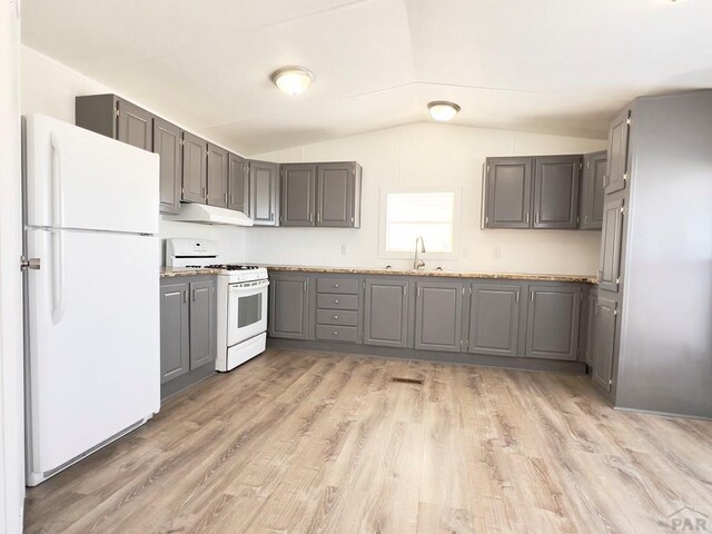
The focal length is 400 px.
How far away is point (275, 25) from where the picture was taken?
2.48 metres

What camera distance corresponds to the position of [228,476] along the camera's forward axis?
79.2 inches

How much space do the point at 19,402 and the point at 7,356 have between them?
0.43 m

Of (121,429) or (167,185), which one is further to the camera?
(167,185)

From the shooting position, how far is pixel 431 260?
4.72 meters

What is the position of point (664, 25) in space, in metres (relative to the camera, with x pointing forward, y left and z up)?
(2.23, -1.74, 1.36)

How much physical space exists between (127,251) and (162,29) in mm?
1363

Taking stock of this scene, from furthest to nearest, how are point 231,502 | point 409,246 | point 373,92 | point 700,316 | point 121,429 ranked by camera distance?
point 409,246
point 373,92
point 700,316
point 121,429
point 231,502

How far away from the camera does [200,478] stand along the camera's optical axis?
1.99 meters

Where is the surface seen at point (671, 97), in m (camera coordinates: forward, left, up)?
(2.89, -2.30, 1.24)

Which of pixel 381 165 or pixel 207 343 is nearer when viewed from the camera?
pixel 207 343

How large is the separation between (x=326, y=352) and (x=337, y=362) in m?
0.40

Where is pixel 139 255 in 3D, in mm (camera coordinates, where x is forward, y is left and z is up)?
(2320, 1267, 68)

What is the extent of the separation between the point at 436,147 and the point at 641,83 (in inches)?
84.0

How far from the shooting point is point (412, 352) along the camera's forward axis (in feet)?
14.3

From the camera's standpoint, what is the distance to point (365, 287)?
434 cm

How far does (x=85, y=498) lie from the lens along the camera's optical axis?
1808 millimetres

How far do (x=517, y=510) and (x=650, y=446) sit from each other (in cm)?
126

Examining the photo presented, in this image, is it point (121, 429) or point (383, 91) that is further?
point (383, 91)

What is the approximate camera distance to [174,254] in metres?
3.65

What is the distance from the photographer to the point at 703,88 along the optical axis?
282cm

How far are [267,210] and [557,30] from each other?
3275 mm

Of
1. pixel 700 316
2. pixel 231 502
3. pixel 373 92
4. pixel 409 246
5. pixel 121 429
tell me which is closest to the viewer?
pixel 231 502
